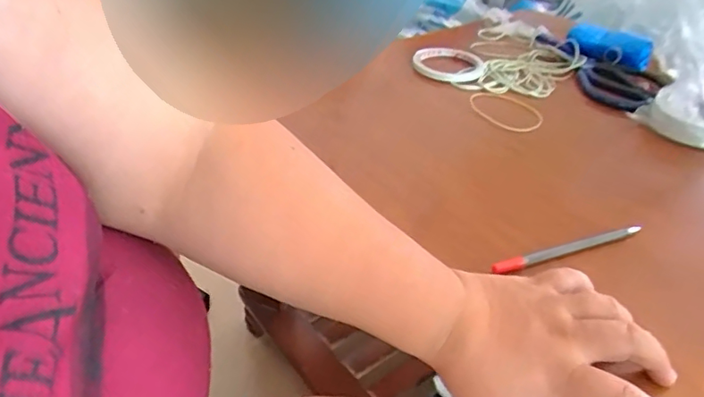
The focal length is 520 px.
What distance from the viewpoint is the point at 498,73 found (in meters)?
0.664

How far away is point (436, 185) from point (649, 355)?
228 mm

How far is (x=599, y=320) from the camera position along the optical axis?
31.9 centimetres

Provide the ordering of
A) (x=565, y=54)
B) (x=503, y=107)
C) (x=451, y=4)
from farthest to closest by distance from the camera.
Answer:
1. (x=451, y=4)
2. (x=565, y=54)
3. (x=503, y=107)

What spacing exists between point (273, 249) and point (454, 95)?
412 millimetres

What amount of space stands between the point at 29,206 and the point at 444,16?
1220mm

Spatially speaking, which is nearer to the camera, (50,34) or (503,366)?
(50,34)

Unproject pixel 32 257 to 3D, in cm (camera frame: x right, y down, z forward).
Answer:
(-11.9, 2.2, 19.5)

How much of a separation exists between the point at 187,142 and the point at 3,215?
9.3 centimetres

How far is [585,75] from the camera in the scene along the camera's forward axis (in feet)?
2.195

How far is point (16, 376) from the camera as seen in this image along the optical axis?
166 millimetres

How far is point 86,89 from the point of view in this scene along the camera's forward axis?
0.229 m

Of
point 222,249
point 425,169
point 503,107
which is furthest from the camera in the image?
point 503,107

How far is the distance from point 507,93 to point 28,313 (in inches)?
21.97

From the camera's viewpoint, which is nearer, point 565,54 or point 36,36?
point 36,36

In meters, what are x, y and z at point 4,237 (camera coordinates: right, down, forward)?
(-0.124, 0.014, 0.186)

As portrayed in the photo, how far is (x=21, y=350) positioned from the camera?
0.565 feet

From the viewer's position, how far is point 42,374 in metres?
0.174

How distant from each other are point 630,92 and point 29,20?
644 millimetres

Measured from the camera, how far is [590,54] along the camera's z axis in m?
0.708

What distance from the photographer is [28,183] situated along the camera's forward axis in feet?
0.657

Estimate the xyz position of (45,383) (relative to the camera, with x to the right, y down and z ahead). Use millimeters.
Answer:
(-102, 61, 174)

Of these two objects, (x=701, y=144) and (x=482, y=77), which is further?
(x=482, y=77)
